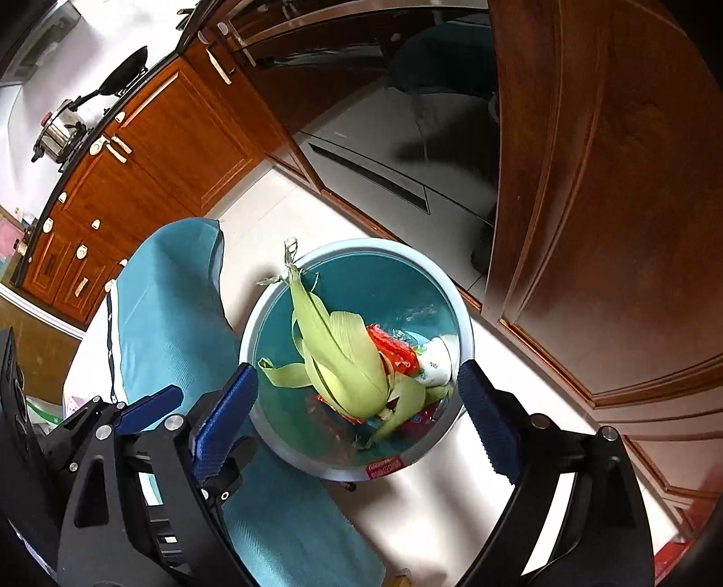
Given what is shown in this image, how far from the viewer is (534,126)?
0.146 metres

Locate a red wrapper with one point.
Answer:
[393,347]

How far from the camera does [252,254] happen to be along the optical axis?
3.306ft

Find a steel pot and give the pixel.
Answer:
[63, 131]

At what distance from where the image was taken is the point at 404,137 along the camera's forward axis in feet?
0.977

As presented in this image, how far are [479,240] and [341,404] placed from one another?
0.917ft

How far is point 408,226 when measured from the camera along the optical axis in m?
0.539

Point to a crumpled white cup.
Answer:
(436, 361)

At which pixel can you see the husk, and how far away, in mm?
[343,361], 281 mm

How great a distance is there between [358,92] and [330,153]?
269mm

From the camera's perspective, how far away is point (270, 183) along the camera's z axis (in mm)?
1172

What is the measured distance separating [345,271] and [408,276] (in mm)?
74

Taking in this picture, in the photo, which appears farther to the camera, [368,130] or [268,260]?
[268,260]

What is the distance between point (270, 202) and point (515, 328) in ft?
3.403

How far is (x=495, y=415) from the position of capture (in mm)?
75

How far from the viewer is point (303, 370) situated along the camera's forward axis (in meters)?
0.331

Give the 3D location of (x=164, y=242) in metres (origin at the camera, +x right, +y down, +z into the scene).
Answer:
(-0.336, -0.087, 0.394)

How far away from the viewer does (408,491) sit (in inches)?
20.53

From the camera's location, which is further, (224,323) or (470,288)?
(470,288)

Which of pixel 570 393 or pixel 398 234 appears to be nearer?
pixel 570 393

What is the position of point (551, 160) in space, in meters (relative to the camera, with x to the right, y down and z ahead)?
(0.150, -0.103, 0.158)
